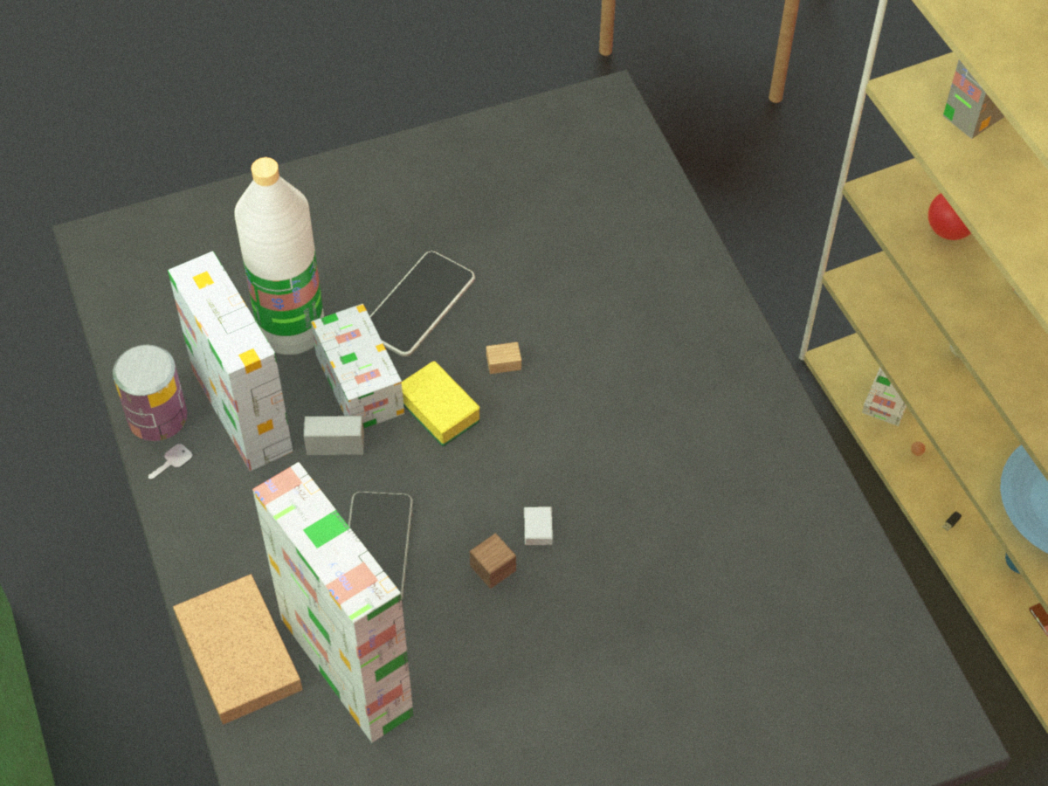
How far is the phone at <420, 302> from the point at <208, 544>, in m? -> 0.43 m
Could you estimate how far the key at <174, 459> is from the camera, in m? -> 2.27 m
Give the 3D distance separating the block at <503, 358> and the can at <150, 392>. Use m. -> 0.44 m
